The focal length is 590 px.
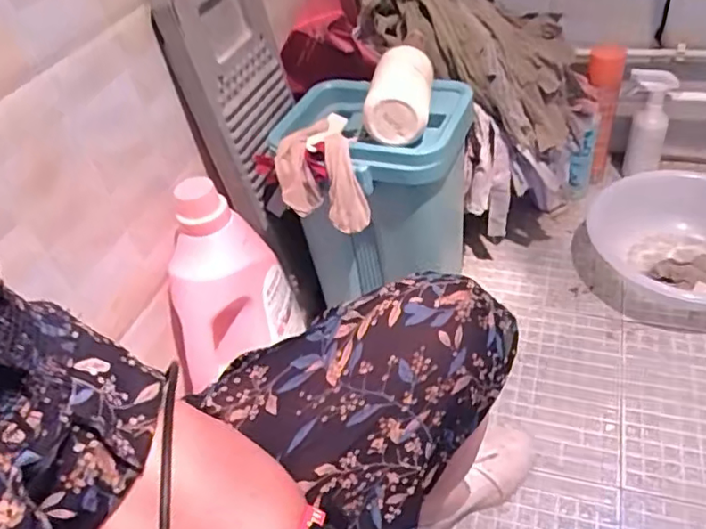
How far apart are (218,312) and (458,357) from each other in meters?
0.441

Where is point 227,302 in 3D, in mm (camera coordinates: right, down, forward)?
(-156, 47, 756)

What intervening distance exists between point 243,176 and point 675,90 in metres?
0.803

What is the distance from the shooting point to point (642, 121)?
1.125 metres

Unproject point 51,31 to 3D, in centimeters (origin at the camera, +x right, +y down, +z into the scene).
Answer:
(-27.8, -21.6, 57.2)

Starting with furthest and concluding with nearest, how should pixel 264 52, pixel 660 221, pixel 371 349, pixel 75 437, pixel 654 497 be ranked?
pixel 660 221 > pixel 264 52 > pixel 654 497 > pixel 371 349 > pixel 75 437

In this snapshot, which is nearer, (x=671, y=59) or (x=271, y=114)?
(x=271, y=114)

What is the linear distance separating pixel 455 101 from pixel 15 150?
49.8 centimetres

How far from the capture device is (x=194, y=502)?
1.059 feet

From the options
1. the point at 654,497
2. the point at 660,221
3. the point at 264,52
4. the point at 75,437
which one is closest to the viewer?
the point at 75,437

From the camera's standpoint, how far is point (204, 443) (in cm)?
34.6

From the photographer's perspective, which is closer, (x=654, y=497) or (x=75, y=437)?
(x=75, y=437)

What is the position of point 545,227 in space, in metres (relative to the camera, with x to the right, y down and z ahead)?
(0.371, -0.071, 1.120)

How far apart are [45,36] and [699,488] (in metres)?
0.895

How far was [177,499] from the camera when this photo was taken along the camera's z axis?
32.1 cm

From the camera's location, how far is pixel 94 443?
0.302m

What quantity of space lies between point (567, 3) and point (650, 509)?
2.804 feet

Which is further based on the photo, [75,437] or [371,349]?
[371,349]

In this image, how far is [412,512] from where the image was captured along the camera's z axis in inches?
15.39

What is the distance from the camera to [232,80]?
2.597 feet

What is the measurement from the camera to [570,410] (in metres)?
0.840

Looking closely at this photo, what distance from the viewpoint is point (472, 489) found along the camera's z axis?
713mm

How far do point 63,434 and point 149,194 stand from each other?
18.93 inches
